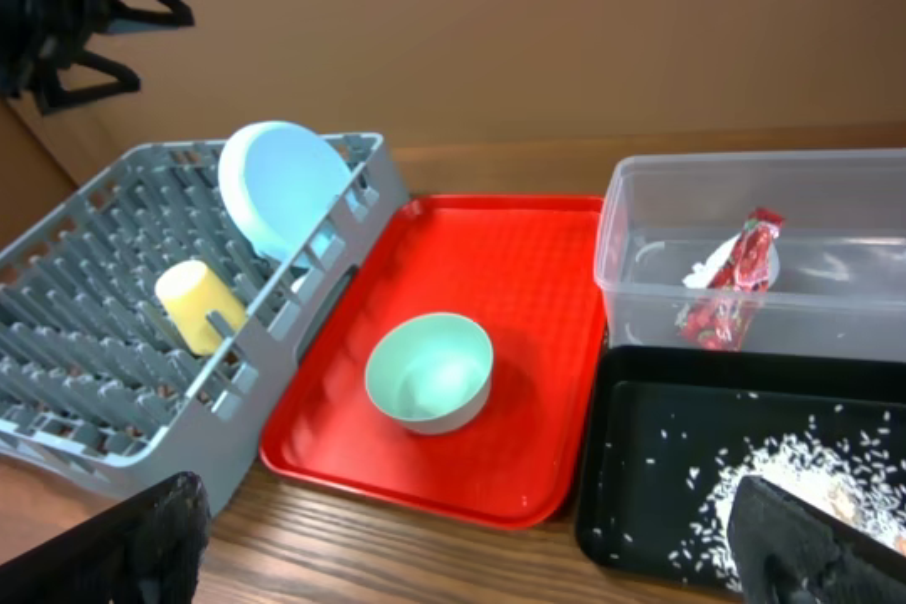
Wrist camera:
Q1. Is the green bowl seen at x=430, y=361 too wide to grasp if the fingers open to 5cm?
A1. Yes

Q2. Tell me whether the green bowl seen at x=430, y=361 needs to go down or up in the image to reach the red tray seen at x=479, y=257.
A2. Up

